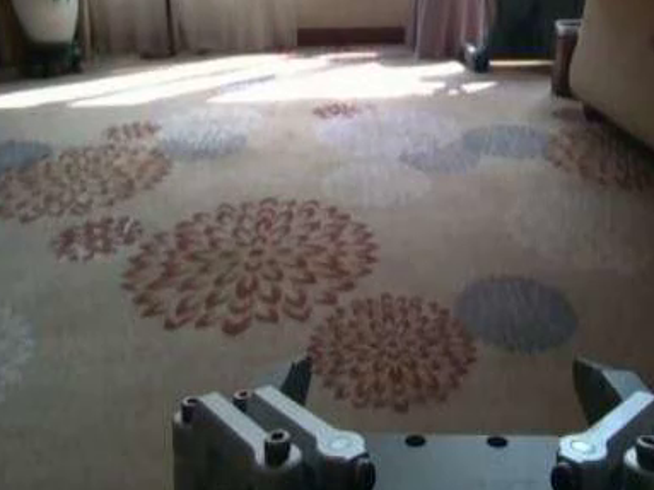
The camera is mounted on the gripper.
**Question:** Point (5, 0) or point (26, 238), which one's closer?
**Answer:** Point (26, 238).

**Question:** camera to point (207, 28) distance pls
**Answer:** 3.72 metres.

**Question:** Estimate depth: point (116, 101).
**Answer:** 2.64 metres.

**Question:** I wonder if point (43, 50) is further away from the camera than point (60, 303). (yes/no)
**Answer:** Yes.

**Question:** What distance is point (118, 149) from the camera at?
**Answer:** 2.07 metres.

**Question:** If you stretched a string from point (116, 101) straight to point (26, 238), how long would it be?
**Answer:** 1.24 metres.

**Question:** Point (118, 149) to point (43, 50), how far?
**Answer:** 1.41 metres.

